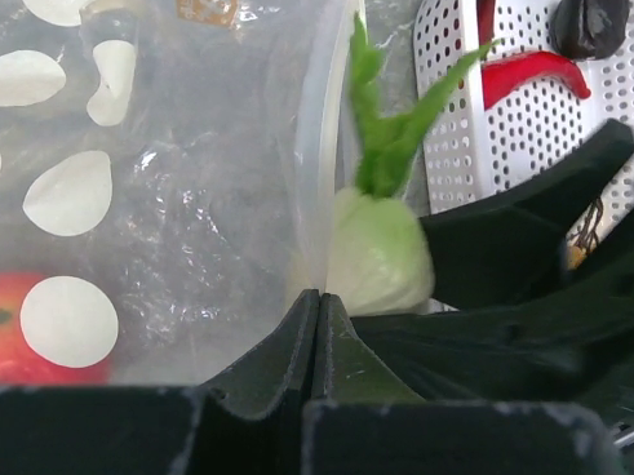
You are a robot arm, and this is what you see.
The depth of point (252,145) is thirty-one centimetres.
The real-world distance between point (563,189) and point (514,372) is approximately eight centimetres.
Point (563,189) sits eighteen centimetres from the camera.
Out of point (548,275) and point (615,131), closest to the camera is point (615,131).
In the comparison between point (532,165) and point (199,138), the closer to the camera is point (199,138).
